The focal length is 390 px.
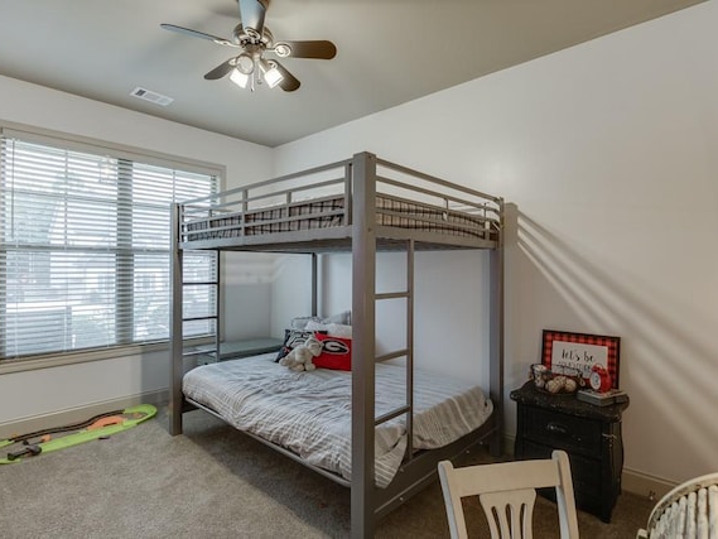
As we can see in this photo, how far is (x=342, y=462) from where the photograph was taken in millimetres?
1799

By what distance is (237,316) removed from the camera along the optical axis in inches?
165

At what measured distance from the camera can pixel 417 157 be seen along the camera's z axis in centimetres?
322

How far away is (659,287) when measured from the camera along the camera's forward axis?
2.18 meters

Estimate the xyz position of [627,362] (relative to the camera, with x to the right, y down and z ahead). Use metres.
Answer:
(1.55, 0.54, 2.27)

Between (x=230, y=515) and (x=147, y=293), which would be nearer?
(x=230, y=515)

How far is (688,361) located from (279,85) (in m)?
2.77

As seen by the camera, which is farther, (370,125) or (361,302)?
(370,125)

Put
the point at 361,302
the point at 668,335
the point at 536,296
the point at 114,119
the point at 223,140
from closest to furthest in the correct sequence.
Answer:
the point at 361,302, the point at 668,335, the point at 536,296, the point at 114,119, the point at 223,140

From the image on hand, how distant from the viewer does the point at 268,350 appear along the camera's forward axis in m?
3.85

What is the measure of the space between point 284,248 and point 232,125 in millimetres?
1598

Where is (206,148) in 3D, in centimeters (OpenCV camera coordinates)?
(-157, -124, 393)

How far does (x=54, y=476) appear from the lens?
2317mm

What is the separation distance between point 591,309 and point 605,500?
102 cm

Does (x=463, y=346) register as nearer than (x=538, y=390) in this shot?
No

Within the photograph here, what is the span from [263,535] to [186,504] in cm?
53

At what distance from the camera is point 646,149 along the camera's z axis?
2.23 meters

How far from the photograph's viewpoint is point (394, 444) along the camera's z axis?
6.20ft

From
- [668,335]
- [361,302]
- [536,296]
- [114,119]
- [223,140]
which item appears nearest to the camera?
[361,302]

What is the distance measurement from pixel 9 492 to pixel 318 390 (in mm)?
1815

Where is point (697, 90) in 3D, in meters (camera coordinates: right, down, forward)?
(1.78, -0.94, 2.08)

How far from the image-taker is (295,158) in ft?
14.1

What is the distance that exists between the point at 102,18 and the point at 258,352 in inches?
110
